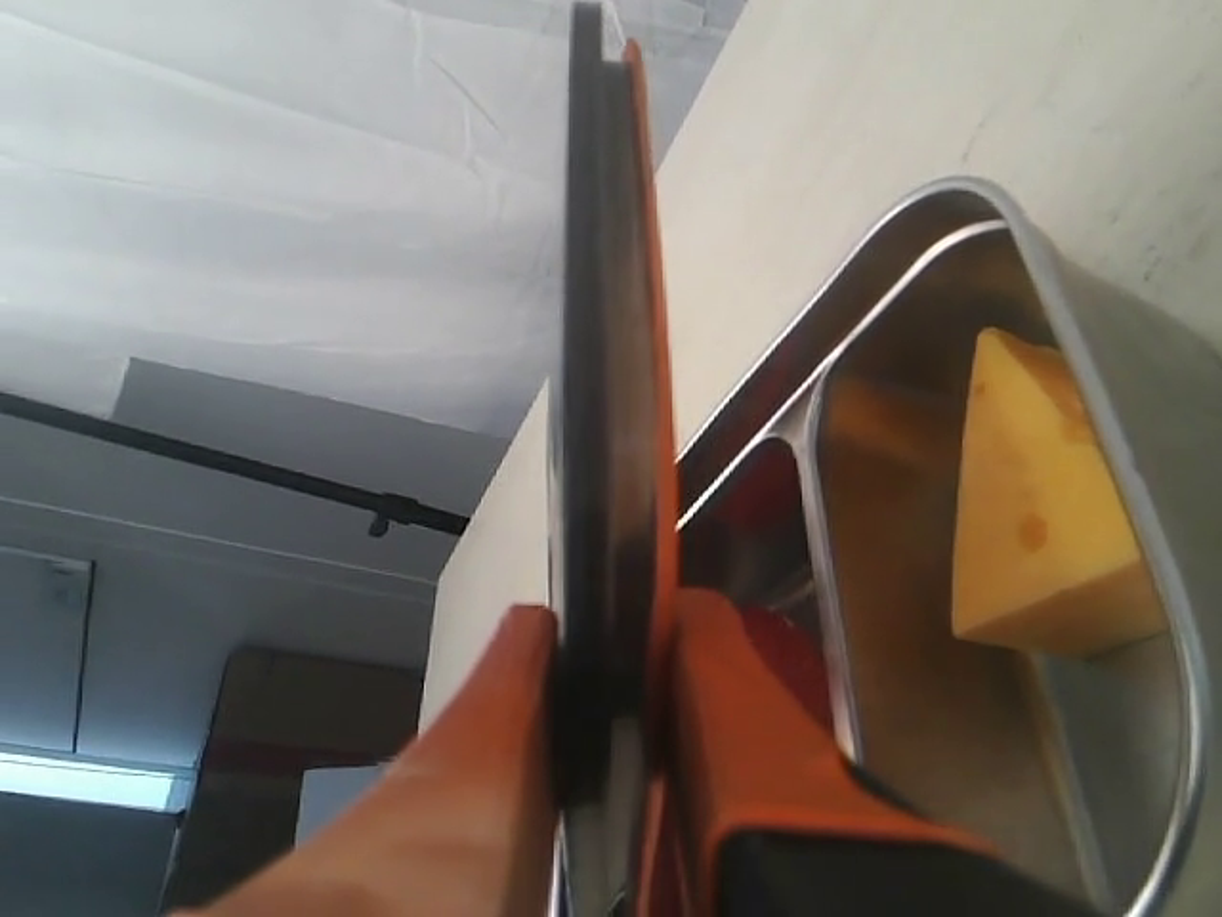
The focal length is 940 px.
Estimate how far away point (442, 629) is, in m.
0.873
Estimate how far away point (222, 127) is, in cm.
67.7
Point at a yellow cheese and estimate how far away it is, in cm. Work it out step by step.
Location: (1051, 568)
Edges: (970, 384), (1070, 654)
Span in the image = sqrt((1070 - 970)^2 + (654 - 384)^2) = 288 px
Physical span ≈ 6.2 cm
Depth = focal length * physical span / span in the image = 940 * 6.2 / 288 = 20.2 cm
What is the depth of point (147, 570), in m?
1.638
